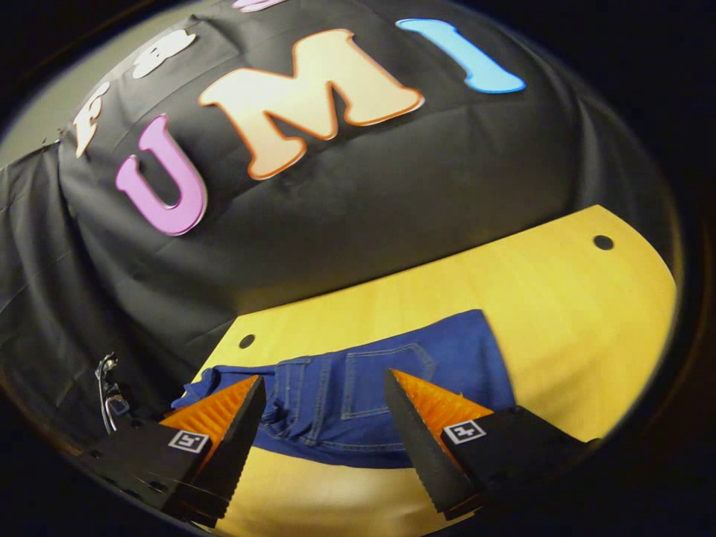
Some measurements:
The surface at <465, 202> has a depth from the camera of 0.480 m.
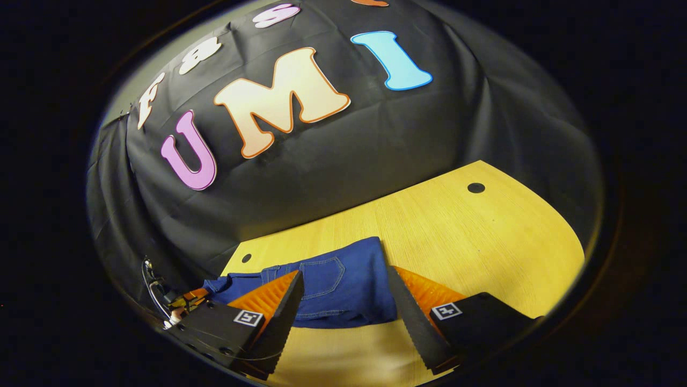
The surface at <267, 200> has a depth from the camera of 0.628 m.
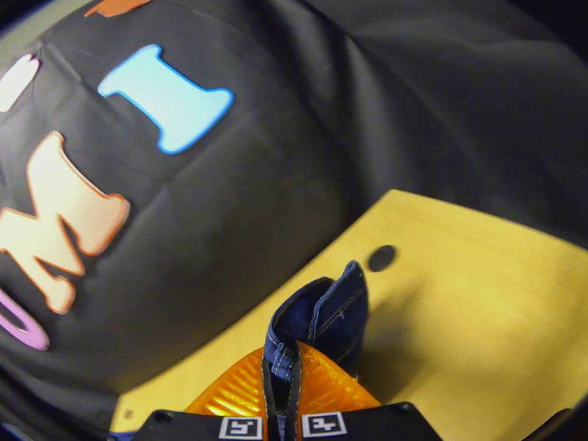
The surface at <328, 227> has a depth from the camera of 0.496 m.
